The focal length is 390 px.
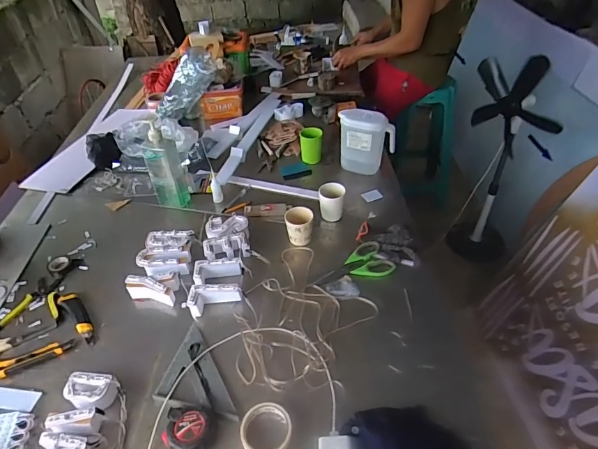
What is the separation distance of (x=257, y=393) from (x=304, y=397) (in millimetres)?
92

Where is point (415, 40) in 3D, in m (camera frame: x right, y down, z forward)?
(0.554, -0.881, 1.872)

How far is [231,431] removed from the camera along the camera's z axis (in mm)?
741

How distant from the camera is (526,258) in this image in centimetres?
162.7

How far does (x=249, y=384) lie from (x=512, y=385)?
1.166 m

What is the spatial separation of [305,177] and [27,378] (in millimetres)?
916

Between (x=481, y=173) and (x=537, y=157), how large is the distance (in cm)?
30.7

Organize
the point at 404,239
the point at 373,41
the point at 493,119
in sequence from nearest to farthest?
the point at 404,239 < the point at 493,119 < the point at 373,41

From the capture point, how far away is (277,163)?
1383 mm

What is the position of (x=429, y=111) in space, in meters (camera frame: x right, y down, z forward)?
(0.754, -0.650, 2.262)

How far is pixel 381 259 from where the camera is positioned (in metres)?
1.013

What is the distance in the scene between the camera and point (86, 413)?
70.9 centimetres

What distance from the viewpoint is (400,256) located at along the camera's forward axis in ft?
3.320

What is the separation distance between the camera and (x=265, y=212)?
1.170 meters

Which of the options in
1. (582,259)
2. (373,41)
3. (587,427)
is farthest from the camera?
(373,41)

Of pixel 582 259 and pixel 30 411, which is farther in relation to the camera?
pixel 582 259

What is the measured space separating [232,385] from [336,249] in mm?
502

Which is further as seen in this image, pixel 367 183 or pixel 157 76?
pixel 157 76

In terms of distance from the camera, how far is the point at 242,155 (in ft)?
4.557

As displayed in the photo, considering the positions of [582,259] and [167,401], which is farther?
[582,259]

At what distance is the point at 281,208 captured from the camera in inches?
45.93

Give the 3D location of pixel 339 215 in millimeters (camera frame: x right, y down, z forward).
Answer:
(114, -27, 1113)

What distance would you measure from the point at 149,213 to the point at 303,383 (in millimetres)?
735
